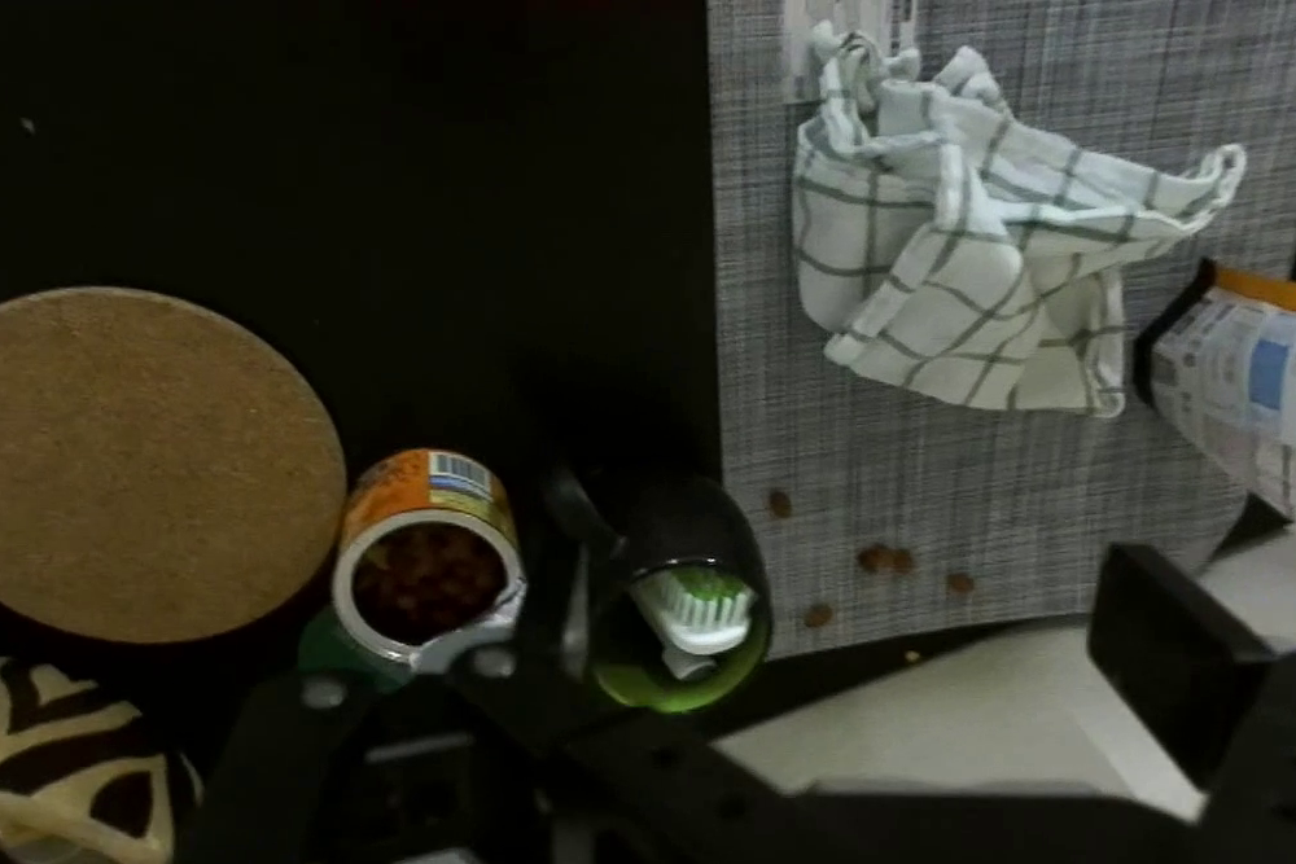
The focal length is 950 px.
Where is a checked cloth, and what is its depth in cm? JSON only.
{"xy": [976, 224], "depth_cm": 37.4}
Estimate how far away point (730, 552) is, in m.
0.418
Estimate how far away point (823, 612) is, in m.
0.574
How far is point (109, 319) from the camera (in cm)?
40.5
